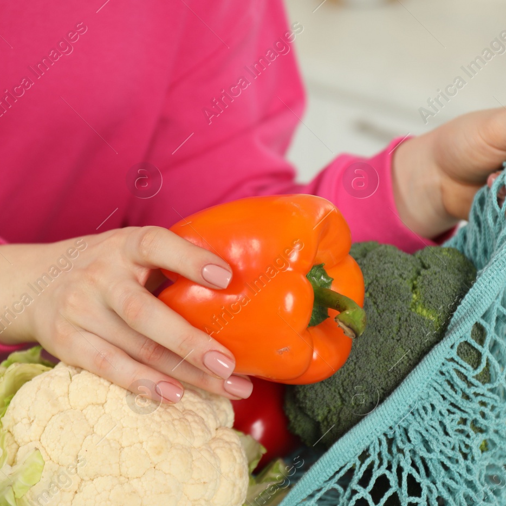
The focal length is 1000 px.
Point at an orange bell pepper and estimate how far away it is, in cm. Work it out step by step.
Location: (277, 285)
Endpoints: (220, 205), (336, 370)
Size in the image = √((336 − 220)² + (370 − 205)²) = 202 px
Actual size ≈ 8.9 cm
Depth = focal length × actual size / size in the image = 1000 × 8.9 / 202 = 44.1 cm
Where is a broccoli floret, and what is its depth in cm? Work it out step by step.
Location: (386, 336)
Endpoints: (306, 443), (450, 248)
Size in the image = √((450 − 306)² + (443 − 248)²) = 242 px
Actual size ≈ 11.6 cm
Depth = focal length × actual size / size in the image = 1000 × 11.6 / 242 = 47.9 cm
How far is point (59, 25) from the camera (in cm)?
55.9
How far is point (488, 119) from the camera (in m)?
0.517
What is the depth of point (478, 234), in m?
0.516
